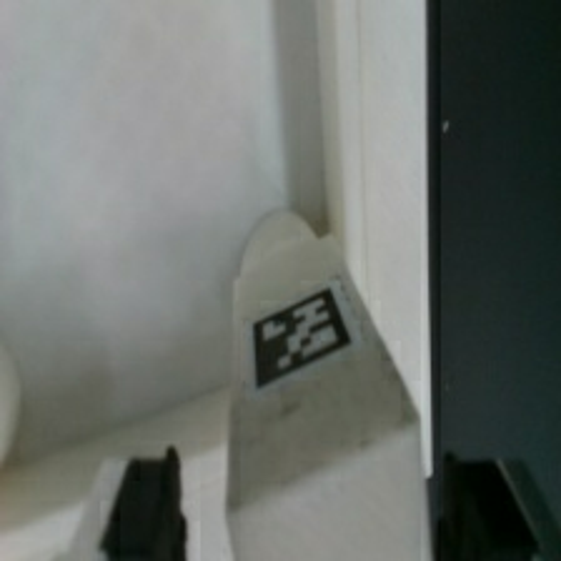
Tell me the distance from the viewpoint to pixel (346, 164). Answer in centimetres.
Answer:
12.2 cm
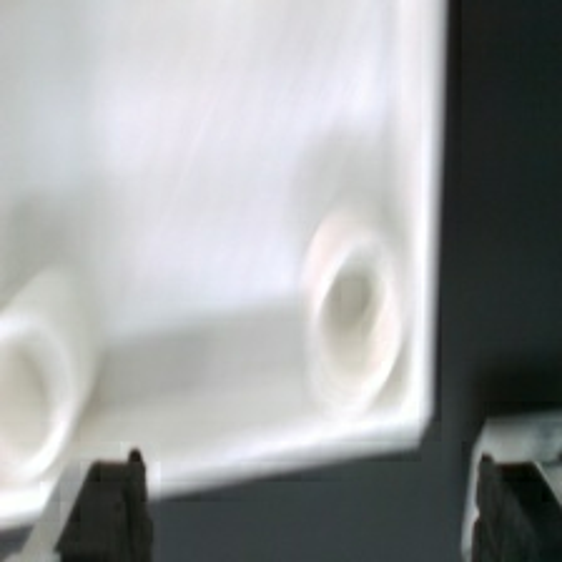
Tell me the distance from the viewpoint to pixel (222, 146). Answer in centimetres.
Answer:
15.2 cm
